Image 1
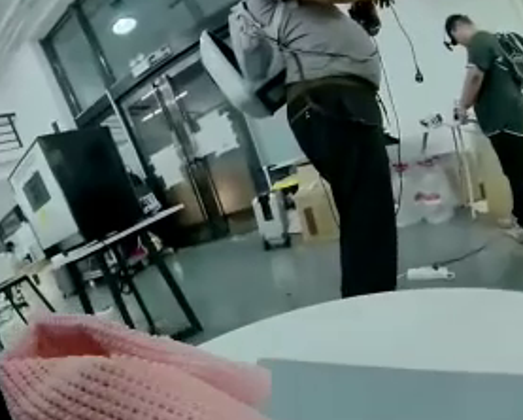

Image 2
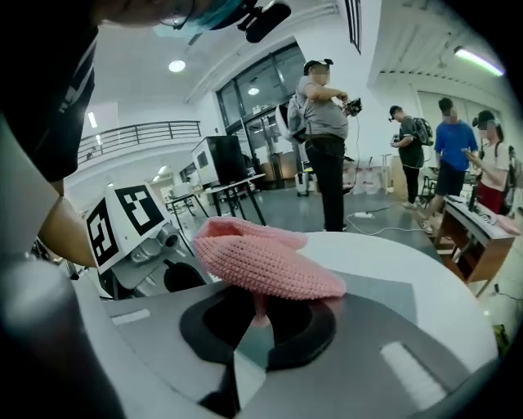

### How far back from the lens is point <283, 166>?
Somewhere near 12.2 ft.

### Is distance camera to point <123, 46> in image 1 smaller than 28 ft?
Yes

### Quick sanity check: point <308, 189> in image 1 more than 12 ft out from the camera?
No

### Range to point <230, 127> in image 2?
Approximately 13.0 ft.

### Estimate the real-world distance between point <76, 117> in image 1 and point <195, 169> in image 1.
Roughly 7.5 ft in a straight line.

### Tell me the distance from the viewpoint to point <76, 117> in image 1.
That's 13.7 ft.

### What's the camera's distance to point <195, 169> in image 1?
Approximately 13.2 ft.

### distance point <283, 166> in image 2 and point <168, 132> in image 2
It's about 14.3 ft.

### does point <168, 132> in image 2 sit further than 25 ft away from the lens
No

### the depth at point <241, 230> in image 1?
Roughly 13.4 ft.

